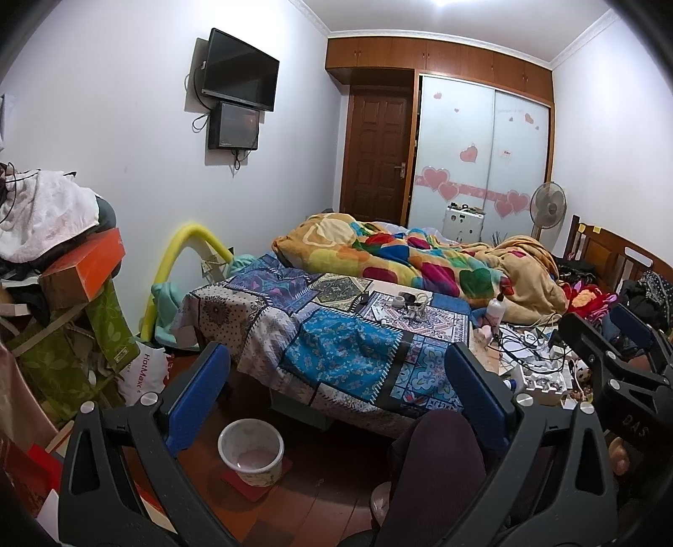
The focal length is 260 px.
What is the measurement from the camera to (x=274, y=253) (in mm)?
1121

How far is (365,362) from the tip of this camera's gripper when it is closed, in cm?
52.8

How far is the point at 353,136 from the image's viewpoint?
119.55 inches

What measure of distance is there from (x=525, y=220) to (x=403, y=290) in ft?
7.360

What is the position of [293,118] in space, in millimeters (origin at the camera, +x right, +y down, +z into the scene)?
(-391, -1365, 1995)

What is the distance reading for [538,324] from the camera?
82.3 centimetres

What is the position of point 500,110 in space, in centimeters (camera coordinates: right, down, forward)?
(166.5, -163.6, 185.5)

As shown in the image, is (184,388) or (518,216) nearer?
(184,388)

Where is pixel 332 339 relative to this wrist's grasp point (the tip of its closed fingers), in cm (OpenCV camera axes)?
(-1.2, 13.8, 51.2)

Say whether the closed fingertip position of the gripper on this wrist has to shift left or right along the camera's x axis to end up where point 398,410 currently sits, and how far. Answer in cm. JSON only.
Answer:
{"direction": "right", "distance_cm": 14.8}

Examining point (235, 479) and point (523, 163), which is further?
point (523, 163)

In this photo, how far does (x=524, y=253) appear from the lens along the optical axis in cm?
95.2

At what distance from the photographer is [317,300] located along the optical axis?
0.788 meters

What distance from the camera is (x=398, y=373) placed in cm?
58.8

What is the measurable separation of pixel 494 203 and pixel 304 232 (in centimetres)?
209.8

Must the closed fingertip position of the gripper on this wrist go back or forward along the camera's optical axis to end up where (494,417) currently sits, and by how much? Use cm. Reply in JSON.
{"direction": "back", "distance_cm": 5.9}

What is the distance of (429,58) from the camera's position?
1.854 metres

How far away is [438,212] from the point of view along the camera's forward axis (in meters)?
2.447

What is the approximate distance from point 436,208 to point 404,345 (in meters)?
2.174

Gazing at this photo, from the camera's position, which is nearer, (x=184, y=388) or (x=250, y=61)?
(x=184, y=388)

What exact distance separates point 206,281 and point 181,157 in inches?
30.70

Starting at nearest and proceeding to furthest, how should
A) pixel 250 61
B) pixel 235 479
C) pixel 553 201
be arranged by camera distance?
pixel 235 479 < pixel 250 61 < pixel 553 201

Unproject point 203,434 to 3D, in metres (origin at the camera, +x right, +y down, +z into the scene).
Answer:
(-0.489, 0.594, 0.714)

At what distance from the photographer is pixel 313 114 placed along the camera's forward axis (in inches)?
91.51

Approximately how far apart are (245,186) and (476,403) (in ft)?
6.109

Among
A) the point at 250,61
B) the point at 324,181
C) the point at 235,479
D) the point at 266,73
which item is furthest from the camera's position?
the point at 324,181

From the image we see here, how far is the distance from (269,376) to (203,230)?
1.048 m
